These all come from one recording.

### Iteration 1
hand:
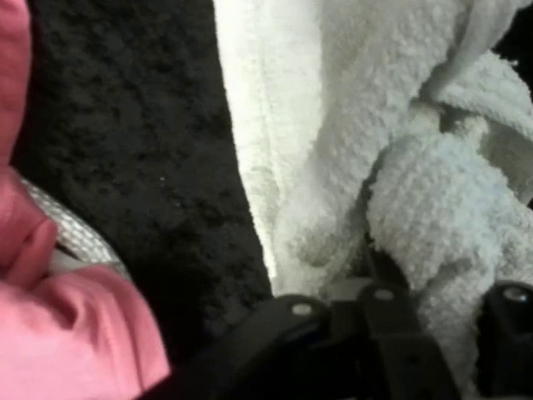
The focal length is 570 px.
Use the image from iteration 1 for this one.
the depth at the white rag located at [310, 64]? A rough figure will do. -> 181 mm
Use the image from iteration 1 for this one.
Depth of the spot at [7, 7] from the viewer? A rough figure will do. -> 215 mm

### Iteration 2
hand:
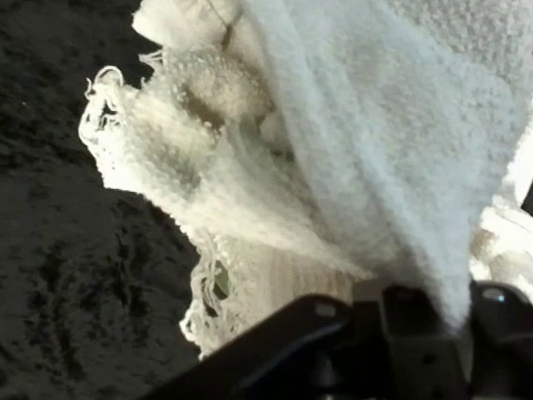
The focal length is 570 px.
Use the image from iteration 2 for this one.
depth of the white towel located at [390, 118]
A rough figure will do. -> 132 mm

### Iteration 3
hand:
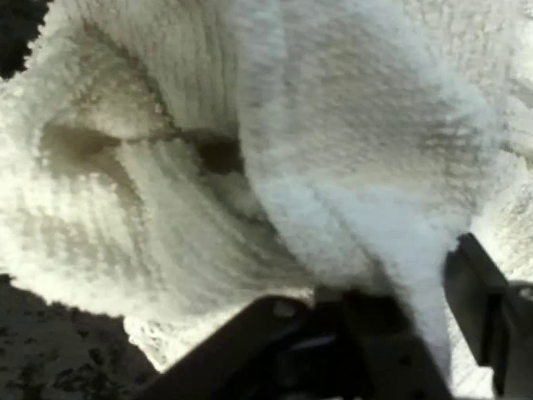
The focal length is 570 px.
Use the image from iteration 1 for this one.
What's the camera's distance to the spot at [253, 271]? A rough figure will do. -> 251 mm

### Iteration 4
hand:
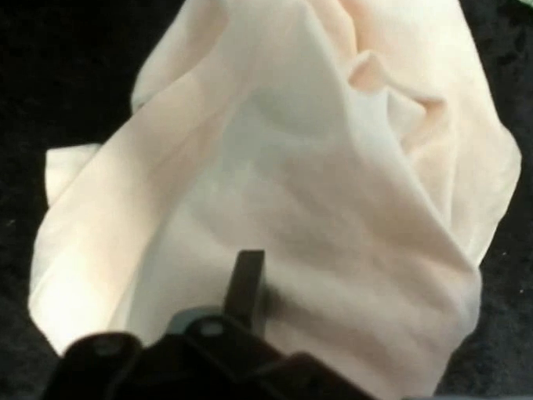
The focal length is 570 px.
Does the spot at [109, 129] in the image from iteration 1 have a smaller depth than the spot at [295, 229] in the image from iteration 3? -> no
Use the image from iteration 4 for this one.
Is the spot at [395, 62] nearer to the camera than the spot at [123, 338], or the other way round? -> the spot at [123, 338]

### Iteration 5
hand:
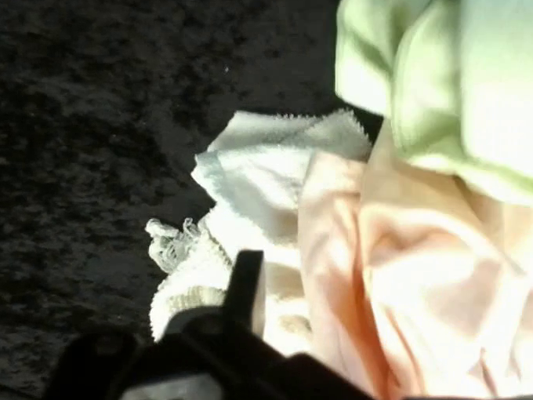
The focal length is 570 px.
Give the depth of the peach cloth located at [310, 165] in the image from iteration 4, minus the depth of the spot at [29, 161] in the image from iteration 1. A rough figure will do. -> -75 mm
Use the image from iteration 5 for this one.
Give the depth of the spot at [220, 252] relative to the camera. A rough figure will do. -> 385 mm
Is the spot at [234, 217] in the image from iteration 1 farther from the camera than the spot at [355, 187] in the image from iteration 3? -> yes
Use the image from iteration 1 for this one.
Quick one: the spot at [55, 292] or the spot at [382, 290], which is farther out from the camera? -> the spot at [55, 292]
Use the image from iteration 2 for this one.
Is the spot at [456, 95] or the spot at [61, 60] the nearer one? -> the spot at [456, 95]
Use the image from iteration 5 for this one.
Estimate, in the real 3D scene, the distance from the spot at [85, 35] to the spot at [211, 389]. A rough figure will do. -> 280 mm
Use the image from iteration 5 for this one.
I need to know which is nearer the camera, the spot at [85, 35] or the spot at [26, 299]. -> the spot at [85, 35]
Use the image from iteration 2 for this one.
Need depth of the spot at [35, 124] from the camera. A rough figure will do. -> 360 mm
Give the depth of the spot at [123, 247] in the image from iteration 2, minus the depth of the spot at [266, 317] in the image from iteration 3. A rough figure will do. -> 288 mm
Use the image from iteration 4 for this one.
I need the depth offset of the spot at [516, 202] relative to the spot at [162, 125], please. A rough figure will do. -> 38 mm
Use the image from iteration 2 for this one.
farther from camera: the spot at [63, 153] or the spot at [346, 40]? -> the spot at [63, 153]
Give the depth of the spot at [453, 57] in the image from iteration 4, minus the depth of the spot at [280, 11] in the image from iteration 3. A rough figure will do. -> 86 mm
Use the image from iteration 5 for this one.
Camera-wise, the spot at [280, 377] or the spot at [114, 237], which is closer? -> the spot at [280, 377]
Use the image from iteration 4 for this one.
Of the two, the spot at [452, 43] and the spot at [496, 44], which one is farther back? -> the spot at [496, 44]
